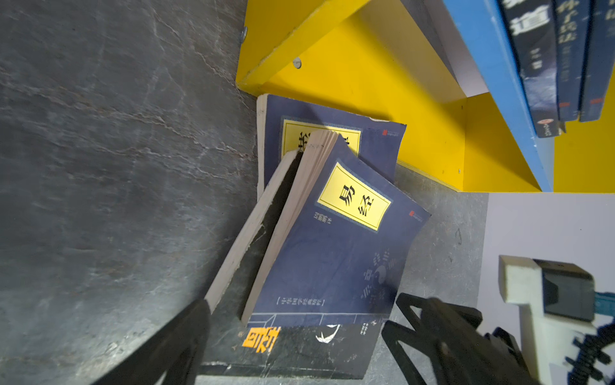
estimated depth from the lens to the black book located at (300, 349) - 18.3 cm.
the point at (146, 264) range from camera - 12.8 cm.
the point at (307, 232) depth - 15.4 cm.
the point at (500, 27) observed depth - 9.3 cm.
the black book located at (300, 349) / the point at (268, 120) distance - 17.5 cm.
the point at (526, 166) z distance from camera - 39.5 cm.
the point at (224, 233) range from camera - 15.8 cm.
